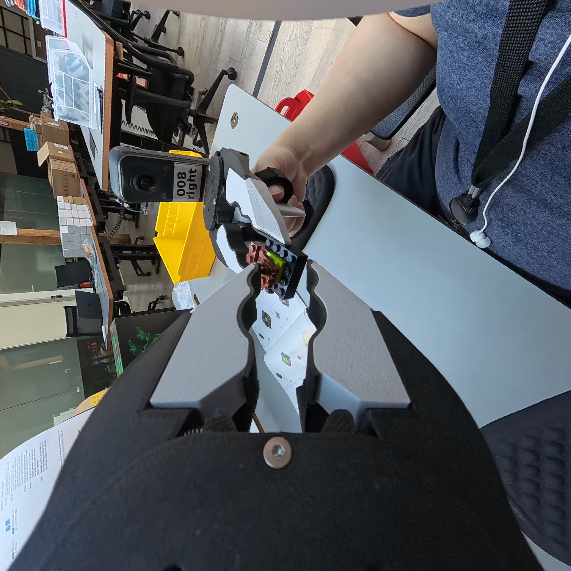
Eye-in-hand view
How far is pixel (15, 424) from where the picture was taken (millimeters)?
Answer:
That's 3067 mm.
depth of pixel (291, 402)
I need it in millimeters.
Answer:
About 508 mm from the camera.
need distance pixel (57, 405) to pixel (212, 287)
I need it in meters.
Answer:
Roughly 4.360 m in a straight line.
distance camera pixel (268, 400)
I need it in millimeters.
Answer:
Maybe 566 mm.
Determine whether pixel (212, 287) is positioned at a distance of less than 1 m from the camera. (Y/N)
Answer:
Y
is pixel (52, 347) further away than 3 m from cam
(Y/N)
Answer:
Y
